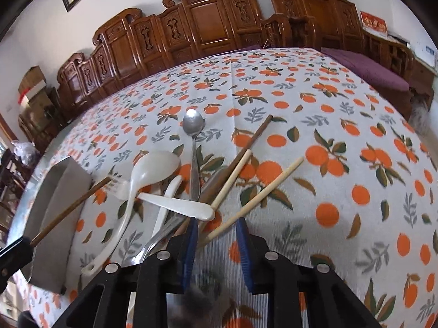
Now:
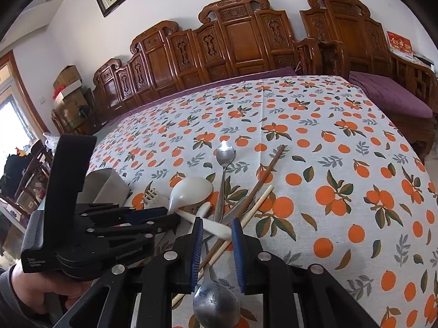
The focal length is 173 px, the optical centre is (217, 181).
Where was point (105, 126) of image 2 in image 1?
[70, 123]
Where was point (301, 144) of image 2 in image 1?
[279, 105]
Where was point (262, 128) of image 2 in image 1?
[233, 94]
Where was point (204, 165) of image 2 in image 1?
[170, 138]
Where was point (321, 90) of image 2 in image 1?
[293, 59]
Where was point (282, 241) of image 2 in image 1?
[277, 213]
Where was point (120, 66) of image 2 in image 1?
[83, 59]
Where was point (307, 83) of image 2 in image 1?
[278, 53]
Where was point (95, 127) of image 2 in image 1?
[61, 127]
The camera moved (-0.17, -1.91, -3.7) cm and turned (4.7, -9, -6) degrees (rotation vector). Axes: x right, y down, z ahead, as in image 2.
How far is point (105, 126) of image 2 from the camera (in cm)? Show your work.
In image 1: (70, 123)
Lens distortion: too large to triangulate
Estimated depth ≈ 144.3 cm
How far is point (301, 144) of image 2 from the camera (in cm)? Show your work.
In image 1: (279, 105)
Lens distortion: too large to triangulate
Estimated depth ≈ 24.0 cm
